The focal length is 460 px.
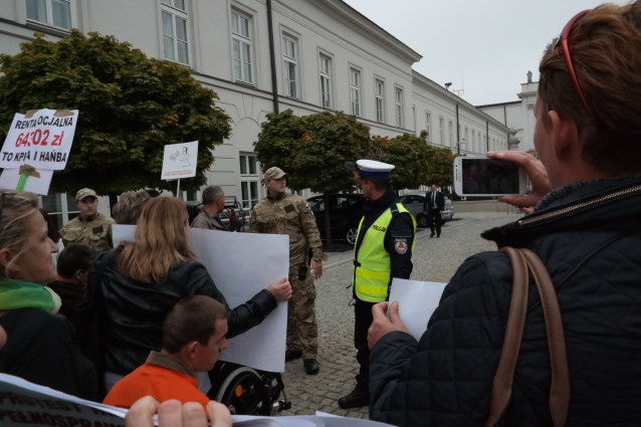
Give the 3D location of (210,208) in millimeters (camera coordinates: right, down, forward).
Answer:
(-1206, -55, 5082)

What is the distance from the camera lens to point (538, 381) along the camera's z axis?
768mm

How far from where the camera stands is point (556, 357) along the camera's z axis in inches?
29.7

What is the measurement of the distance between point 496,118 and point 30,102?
71.0 metres

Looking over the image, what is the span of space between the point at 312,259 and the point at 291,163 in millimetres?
8447

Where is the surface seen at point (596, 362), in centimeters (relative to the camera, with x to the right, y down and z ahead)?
(45, 24, 75)

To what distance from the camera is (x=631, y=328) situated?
0.76 metres

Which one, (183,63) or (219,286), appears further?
(183,63)

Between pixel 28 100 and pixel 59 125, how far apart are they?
3.39 meters

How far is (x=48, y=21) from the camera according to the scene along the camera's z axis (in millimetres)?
9875

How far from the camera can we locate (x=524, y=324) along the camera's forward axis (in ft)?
2.57

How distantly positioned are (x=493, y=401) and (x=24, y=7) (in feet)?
37.4

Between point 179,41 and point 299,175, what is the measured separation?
5239 millimetres

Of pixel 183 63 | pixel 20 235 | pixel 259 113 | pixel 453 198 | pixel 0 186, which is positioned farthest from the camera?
pixel 453 198

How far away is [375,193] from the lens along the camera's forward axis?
11.5ft

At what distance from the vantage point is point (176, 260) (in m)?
2.06

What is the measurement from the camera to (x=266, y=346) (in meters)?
2.42

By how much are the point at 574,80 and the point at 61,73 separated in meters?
7.41

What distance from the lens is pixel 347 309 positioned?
21.7 feet

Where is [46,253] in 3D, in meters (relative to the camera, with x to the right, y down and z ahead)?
(-0.99, 0.15, 1.68)

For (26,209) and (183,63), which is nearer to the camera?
(26,209)

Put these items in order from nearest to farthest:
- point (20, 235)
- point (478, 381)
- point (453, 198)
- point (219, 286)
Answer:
point (478, 381) → point (20, 235) → point (219, 286) → point (453, 198)

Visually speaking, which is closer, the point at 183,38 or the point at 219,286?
the point at 219,286
